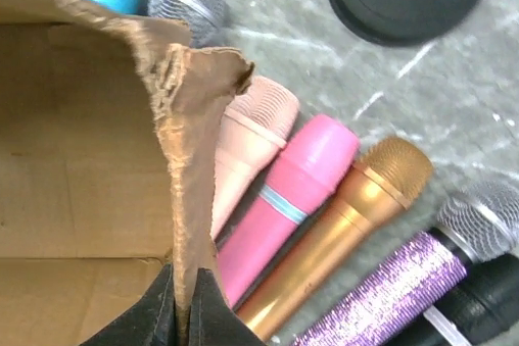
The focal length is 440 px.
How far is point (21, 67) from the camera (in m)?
0.211
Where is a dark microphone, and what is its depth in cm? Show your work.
Position in the image: (496, 295)
Edge pixels: (446, 294), (486, 340)
Apparent span = √((486 - 446)² + (340 - 294)²) = 61 px
Physical span ≈ 3.8 cm
Depth = focal length × physical span / apparent span = 440 × 3.8 / 61 = 27.4 cm
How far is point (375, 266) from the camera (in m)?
0.332
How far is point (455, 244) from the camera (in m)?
0.286
